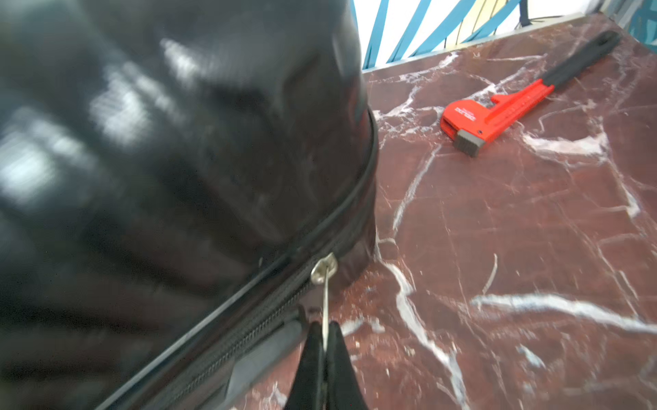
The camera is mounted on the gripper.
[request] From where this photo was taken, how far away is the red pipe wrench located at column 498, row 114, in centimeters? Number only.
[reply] 25.0
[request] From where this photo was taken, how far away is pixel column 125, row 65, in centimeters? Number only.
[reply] 5.4
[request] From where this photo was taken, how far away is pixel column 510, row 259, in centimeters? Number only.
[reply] 19.5
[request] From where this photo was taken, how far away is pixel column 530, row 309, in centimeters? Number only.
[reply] 17.6
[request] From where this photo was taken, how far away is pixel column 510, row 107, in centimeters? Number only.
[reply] 25.2
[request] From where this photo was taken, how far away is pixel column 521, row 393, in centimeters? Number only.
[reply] 15.6
